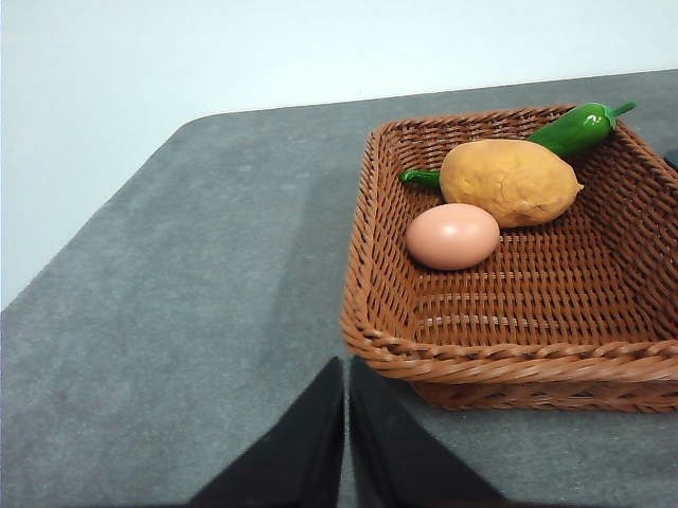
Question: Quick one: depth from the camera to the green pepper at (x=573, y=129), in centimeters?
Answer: 35.7cm

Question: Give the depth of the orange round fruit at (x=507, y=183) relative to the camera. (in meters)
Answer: 0.318m

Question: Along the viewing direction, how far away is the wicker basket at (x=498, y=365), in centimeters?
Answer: 18.7cm

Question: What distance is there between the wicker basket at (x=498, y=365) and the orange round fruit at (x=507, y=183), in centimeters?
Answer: 16.5cm

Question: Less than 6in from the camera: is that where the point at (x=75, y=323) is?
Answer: no

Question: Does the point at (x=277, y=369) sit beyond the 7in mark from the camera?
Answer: yes

